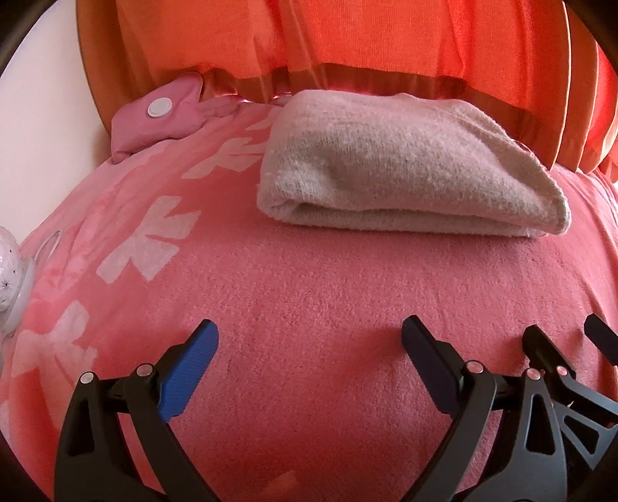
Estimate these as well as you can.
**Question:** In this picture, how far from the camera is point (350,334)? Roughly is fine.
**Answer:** Its depth is about 5 in.

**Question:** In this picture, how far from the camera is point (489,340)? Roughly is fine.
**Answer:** Its depth is about 4 in.

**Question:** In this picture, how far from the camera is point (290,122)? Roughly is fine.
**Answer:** Its depth is about 6 in.

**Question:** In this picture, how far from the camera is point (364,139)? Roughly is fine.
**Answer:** Its depth is about 5 in.

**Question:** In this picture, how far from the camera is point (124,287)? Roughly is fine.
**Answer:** Its depth is about 6 in.

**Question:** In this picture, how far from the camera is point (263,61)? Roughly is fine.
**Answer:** Its depth is about 14 in.

